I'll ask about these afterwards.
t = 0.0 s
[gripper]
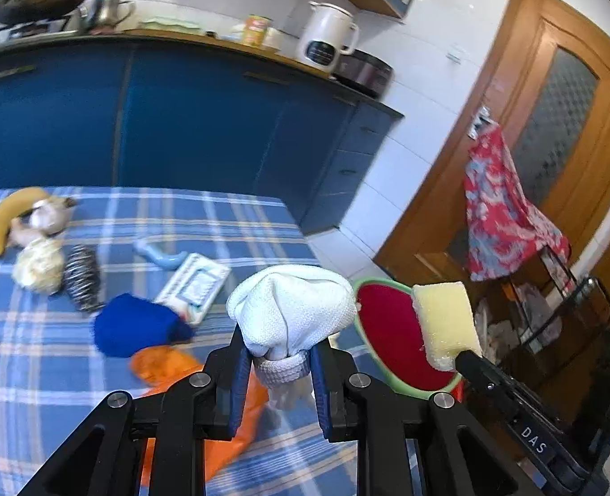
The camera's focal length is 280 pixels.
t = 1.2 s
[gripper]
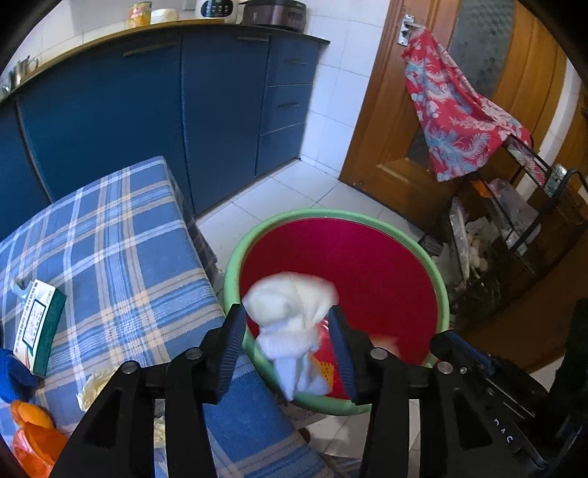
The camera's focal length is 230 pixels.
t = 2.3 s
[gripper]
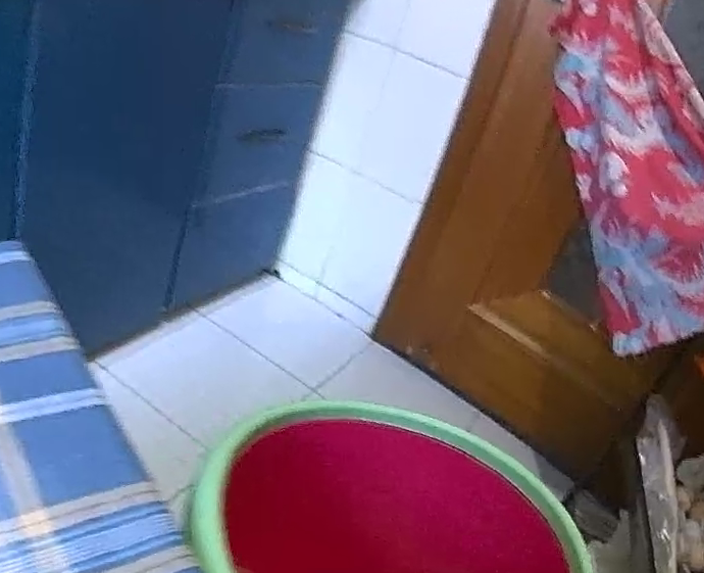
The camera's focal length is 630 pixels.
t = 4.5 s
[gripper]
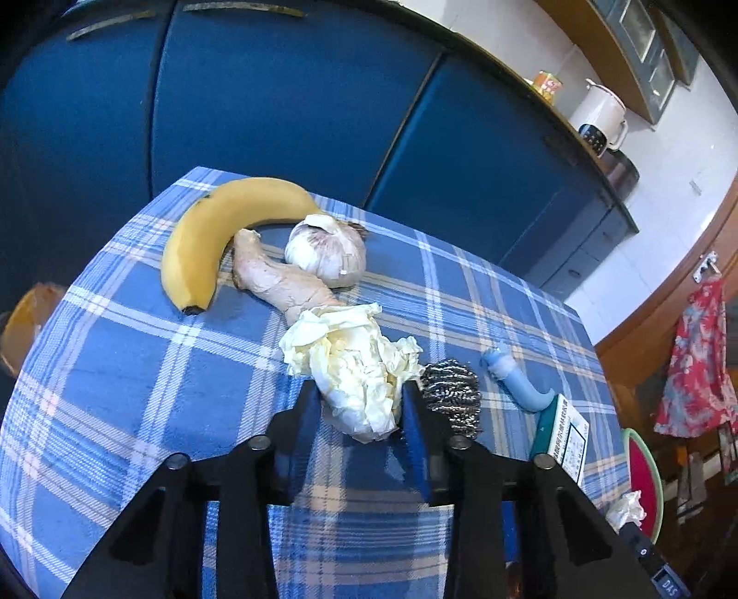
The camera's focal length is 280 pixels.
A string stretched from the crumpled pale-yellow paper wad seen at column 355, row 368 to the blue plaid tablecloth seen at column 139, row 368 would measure 11.0 centimeters.
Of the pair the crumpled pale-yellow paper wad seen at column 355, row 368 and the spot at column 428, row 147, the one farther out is the spot at column 428, row 147.
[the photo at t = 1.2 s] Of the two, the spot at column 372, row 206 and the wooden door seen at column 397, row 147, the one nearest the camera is the wooden door seen at column 397, row 147.
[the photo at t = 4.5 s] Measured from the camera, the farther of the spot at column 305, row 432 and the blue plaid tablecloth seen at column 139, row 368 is the blue plaid tablecloth seen at column 139, row 368.
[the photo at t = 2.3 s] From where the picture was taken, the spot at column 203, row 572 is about 24.0 centimeters away.
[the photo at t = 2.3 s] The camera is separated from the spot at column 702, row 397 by 93.9 centimeters.
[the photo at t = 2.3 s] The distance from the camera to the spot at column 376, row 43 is 128.9 centimeters.
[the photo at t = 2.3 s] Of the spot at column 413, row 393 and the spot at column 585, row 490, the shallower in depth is the spot at column 585, row 490.
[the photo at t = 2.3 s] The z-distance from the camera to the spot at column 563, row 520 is 37.1 centimeters.
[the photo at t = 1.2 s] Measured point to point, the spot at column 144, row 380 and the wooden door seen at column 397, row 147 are 119.7 centimeters apart.
